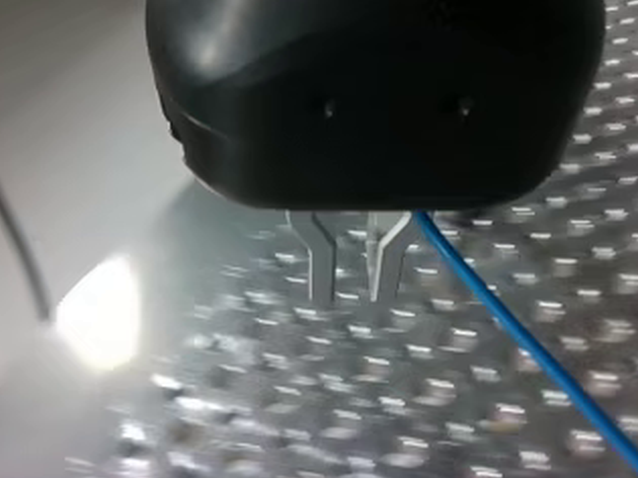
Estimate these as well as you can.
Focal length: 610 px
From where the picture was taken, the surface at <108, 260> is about 23.6cm away.
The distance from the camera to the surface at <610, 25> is 30.8cm.
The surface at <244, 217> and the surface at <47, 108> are 15.7cm apart.
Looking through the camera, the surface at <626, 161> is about 23.7cm away.
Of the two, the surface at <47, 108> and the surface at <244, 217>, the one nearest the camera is the surface at <244, 217>.
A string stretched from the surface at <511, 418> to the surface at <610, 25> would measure 22.5cm.
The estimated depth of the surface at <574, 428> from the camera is 16.6cm.
